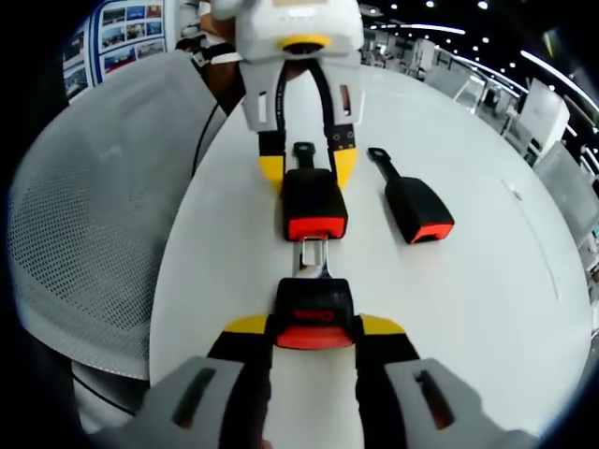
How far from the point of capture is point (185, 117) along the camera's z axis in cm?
22.9

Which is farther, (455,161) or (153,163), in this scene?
(455,161)

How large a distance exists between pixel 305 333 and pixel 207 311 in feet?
0.259

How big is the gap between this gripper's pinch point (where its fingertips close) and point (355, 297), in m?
0.036

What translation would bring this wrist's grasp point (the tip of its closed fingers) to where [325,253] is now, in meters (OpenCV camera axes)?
(0.010, -0.042, 0.027)

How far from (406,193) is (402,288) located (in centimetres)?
8.7

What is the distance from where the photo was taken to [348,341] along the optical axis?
3.98 inches

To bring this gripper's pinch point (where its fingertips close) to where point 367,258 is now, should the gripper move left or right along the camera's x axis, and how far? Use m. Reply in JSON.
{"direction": "right", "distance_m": 0.046}

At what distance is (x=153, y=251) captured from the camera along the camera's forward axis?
161 millimetres

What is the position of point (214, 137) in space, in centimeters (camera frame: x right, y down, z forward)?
(-15.3, -15.0, 27.8)

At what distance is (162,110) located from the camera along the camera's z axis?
0.178 metres

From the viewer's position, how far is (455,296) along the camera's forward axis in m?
0.135

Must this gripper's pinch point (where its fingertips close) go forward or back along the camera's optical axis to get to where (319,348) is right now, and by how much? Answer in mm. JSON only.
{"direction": "back", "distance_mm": 22}

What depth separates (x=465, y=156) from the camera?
11.61 inches

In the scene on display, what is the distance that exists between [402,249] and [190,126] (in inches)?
13.08

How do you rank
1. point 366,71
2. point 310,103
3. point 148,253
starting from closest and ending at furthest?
point 148,253 < point 310,103 < point 366,71

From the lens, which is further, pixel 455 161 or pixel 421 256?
pixel 455 161

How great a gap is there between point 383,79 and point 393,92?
1.040 ft

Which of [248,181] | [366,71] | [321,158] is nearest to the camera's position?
[248,181]

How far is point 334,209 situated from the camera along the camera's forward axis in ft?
0.490

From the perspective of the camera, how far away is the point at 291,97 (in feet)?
1.319

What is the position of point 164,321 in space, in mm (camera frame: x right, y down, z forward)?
(-116, 75, 116)

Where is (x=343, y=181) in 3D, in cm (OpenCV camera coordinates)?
(3.4, -4.4, 17.8)

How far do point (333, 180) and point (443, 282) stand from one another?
0.454 ft

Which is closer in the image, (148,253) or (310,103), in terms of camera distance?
(148,253)

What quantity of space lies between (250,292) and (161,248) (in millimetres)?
123

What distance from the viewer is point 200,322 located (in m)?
0.121
